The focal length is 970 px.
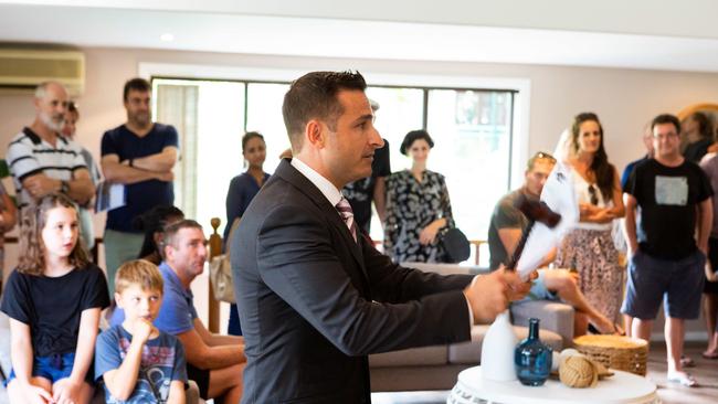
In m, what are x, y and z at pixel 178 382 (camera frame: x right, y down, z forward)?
(-0.58, 0.58, 3.11)

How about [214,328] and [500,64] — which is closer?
[214,328]

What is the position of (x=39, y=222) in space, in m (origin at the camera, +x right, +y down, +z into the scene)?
(-1.10, 0.07, 3.34)

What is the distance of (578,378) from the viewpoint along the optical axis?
3.56 meters

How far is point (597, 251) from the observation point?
215 inches

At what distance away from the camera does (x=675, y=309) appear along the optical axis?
5.51 metres

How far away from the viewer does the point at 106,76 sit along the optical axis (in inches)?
261

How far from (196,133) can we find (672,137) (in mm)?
3389

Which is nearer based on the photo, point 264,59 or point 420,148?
point 420,148

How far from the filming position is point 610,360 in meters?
4.71

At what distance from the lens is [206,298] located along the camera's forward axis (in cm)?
687

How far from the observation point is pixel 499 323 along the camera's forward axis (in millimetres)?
3645

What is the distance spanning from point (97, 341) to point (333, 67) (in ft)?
13.7

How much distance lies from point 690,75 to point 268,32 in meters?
3.63

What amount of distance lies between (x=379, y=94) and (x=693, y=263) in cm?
280

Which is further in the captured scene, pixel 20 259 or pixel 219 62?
pixel 219 62

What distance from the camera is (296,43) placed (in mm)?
6203

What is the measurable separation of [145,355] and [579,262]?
306 centimetres

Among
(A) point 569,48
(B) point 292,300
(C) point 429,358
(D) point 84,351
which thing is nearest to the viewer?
(B) point 292,300

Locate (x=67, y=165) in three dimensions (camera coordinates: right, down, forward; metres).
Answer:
(-1.42, -0.18, 4.73)

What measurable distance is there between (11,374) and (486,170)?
4987mm

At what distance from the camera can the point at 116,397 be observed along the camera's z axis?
3.04m

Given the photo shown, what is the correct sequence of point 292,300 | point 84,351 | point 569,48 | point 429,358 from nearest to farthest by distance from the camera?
point 292,300 → point 84,351 → point 429,358 → point 569,48
